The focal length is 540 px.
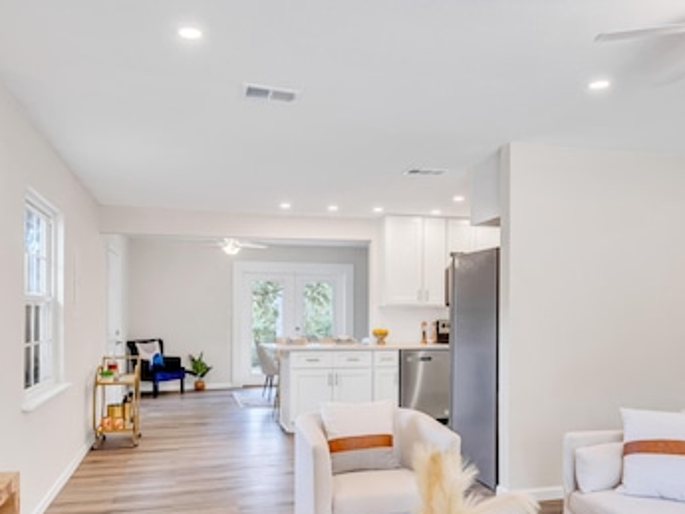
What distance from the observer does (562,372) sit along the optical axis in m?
3.73

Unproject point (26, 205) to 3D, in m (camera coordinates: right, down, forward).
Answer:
(-1.92, -0.30, 3.30)

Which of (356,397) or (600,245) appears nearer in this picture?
(600,245)

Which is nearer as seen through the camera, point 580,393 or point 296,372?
point 580,393

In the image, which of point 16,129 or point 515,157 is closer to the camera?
point 16,129

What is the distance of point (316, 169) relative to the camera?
14.8 feet

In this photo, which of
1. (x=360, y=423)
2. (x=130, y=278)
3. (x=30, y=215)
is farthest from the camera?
(x=130, y=278)

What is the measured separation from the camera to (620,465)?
8.40 ft

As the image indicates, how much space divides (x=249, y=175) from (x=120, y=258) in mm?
3886

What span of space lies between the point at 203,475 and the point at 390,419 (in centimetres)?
203

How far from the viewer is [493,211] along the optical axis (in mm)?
4117

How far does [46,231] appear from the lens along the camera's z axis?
155 inches

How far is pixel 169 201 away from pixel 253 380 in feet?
13.2

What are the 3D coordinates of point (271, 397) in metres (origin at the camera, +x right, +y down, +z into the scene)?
(-1.05, 2.10, 7.69)

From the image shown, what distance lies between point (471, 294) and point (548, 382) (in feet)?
2.89

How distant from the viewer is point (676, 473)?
93.3 inches

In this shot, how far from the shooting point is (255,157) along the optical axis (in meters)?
4.15

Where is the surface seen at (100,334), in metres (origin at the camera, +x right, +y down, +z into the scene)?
(-2.55, 0.84, 5.55)

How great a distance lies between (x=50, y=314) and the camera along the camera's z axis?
3.98 metres

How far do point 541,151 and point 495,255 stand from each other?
2.53 ft

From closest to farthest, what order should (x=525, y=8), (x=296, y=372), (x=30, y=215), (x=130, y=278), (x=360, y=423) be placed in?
1. (x=525, y=8)
2. (x=360, y=423)
3. (x=30, y=215)
4. (x=296, y=372)
5. (x=130, y=278)

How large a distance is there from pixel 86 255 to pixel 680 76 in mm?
4738

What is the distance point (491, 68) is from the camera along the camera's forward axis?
268 centimetres
